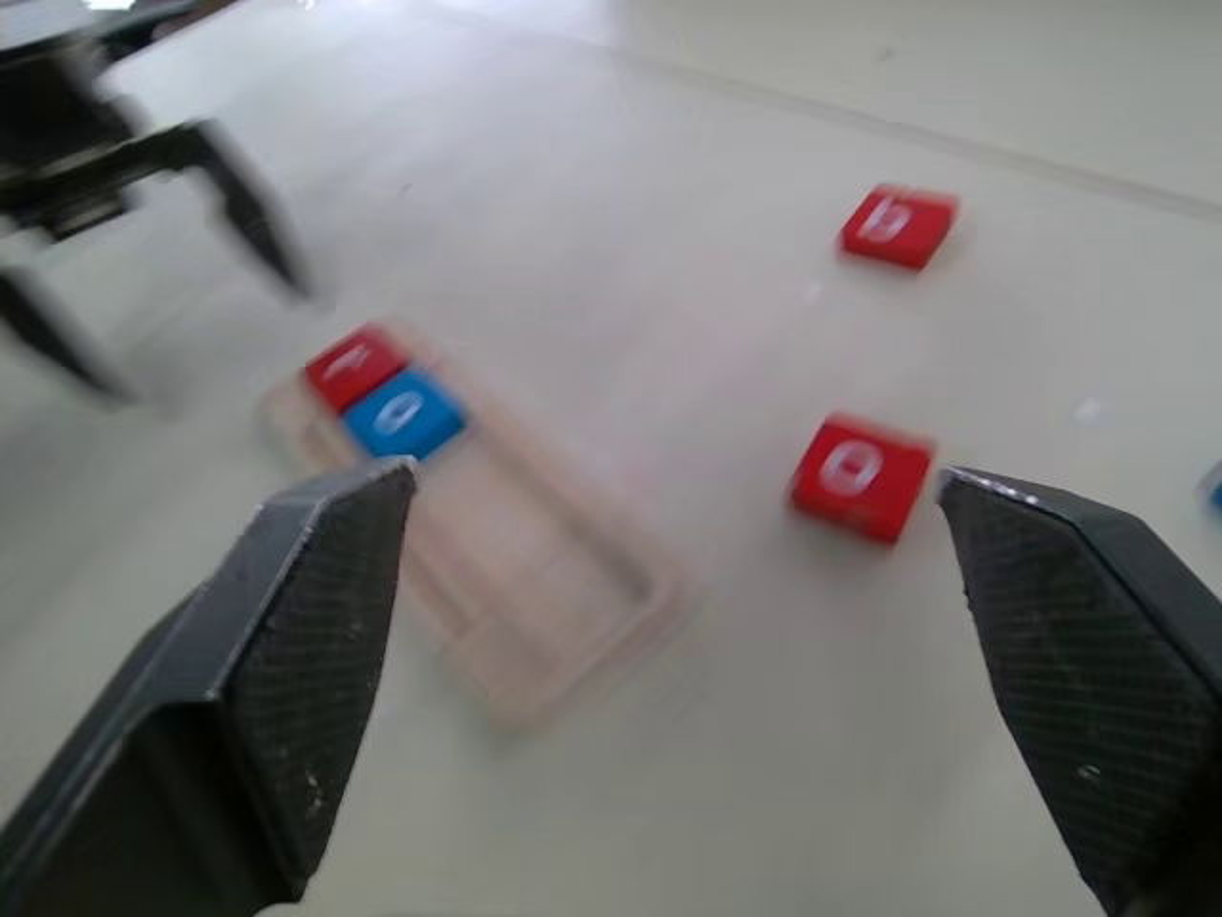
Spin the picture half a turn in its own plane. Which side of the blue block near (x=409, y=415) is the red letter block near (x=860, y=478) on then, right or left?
left
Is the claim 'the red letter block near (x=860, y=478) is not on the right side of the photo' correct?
no
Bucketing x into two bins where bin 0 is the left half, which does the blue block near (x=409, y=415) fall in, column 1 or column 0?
column 0
